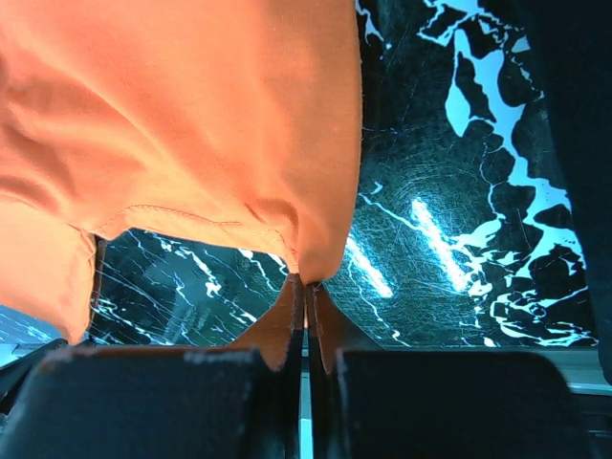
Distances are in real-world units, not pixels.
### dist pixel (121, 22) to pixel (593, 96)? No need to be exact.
125 millimetres

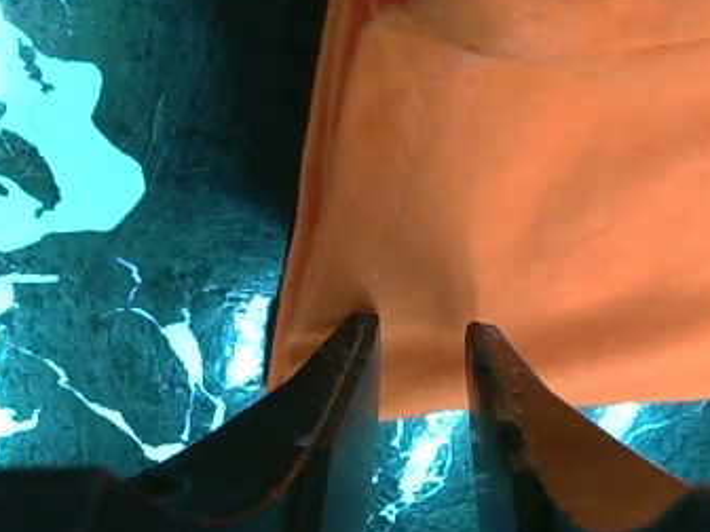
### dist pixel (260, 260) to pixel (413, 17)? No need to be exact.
52 millimetres

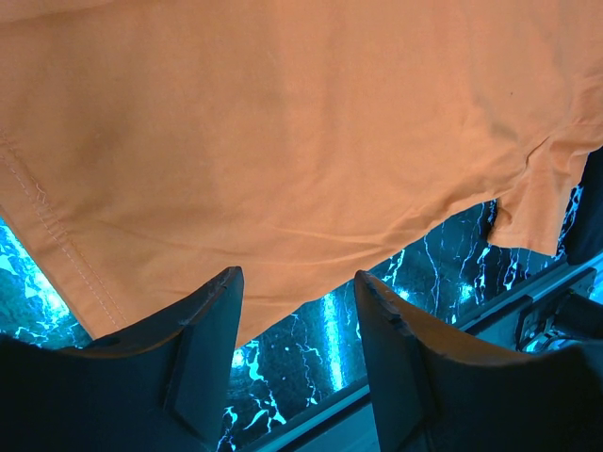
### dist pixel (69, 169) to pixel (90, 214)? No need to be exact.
25 millimetres

